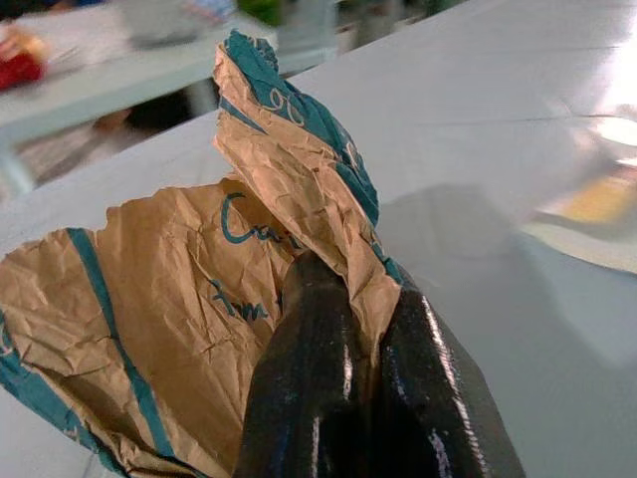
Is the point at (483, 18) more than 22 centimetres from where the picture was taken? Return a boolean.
True
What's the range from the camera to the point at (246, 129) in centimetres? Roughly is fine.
10
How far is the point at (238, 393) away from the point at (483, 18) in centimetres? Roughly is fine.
48
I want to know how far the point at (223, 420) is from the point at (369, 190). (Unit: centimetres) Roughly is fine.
6
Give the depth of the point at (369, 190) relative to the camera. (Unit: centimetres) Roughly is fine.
9
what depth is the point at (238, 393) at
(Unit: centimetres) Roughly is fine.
9
